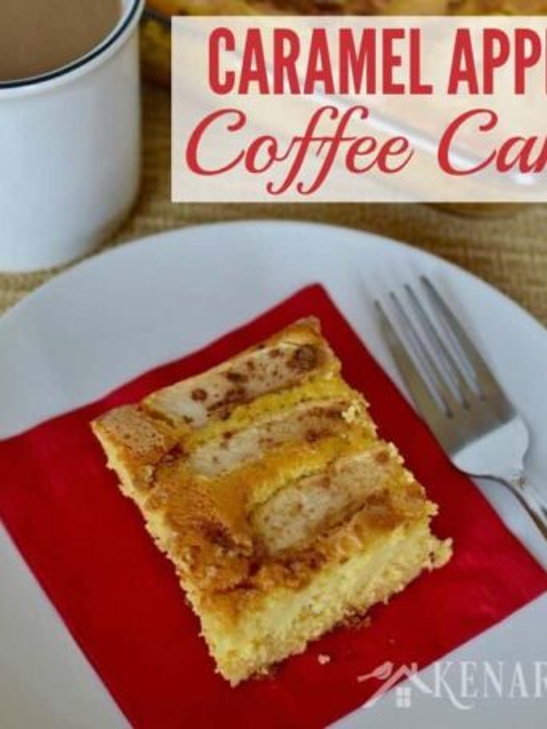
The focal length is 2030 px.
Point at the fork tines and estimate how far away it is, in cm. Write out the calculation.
Location: (439, 357)
Opposite edges: (392, 291), (499, 421)
Apparent size = sqrt((499 - 392)**2 + (421 - 291)**2) = 168 px
Real size ~ 4.8 cm
Distance from the camera = focal length * real size / apparent size = 2030 * 4.8 / 168 = 58.0 cm
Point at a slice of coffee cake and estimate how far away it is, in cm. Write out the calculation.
Location: (272, 499)
Opposite edges: (192, 378), (352, 614)
Apparent size = sqrt((352 - 192)**2 + (614 - 378)**2) = 285 px
Real size ~ 7.5 cm
Distance from the camera = focal length * real size / apparent size = 2030 * 7.5 / 285 = 53.4 cm
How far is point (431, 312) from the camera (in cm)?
59.2
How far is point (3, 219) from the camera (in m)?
0.59
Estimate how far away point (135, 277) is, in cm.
59.5
